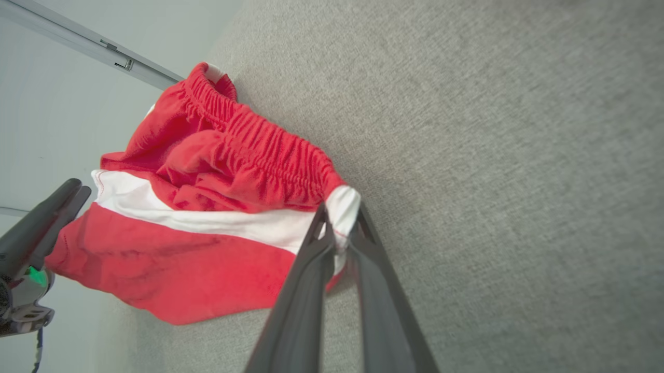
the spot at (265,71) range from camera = 7.3 inches
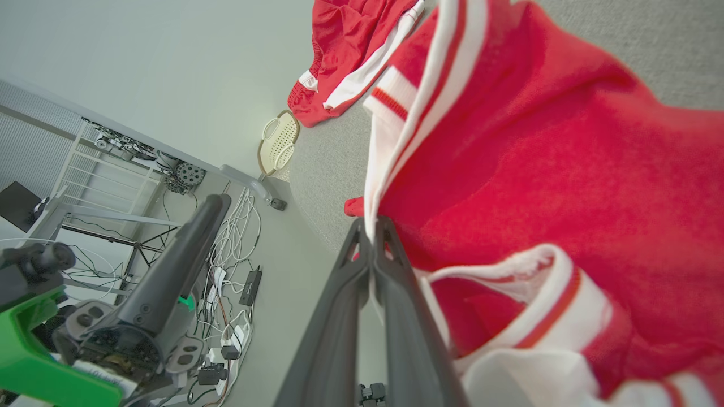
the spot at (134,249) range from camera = 85.5 inches
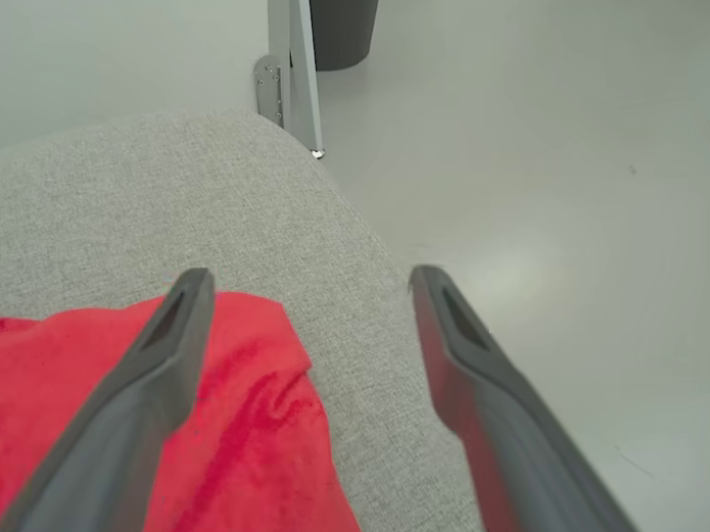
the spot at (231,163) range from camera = 10.9 inches
